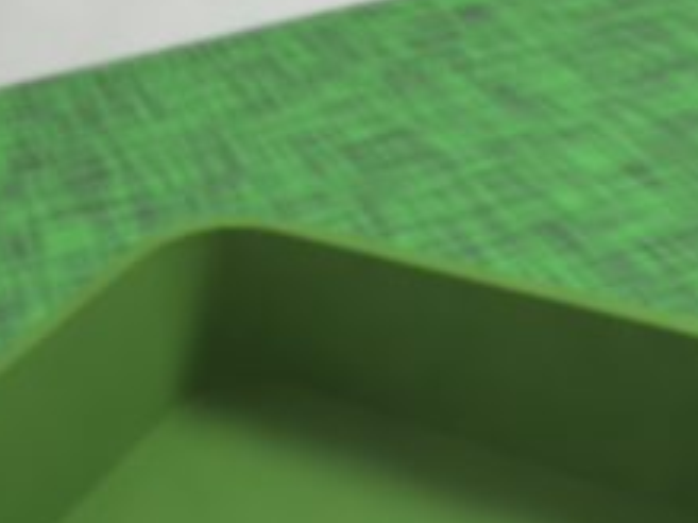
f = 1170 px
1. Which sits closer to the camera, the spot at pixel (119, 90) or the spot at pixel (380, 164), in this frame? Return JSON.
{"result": "spot at pixel (380, 164)"}
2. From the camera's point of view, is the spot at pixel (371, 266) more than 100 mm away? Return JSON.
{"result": true}
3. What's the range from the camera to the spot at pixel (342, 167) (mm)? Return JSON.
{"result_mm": 444}
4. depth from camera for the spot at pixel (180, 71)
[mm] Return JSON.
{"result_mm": 530}
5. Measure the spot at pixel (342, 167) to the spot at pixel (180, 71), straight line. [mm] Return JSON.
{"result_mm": 125}
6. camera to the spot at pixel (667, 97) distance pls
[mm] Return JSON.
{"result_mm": 473}
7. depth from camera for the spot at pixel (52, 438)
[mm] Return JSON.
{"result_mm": 281}
